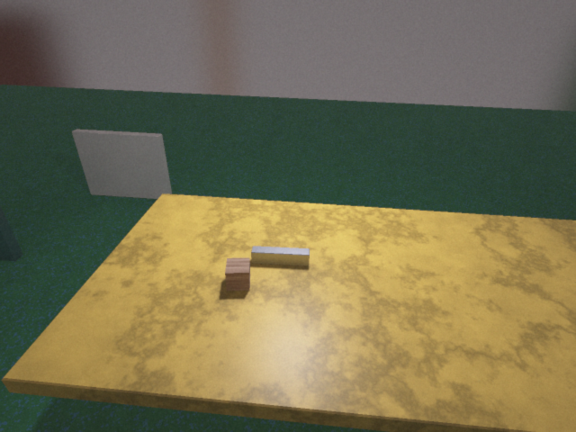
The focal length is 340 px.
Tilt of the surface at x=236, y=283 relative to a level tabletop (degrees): 90
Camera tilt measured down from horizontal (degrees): 31
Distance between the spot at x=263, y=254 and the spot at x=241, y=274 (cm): 7.6
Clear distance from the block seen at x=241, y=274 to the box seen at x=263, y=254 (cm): 3.1
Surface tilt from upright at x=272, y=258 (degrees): 0
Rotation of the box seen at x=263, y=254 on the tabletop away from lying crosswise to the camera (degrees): 3
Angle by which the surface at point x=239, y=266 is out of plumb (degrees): 90
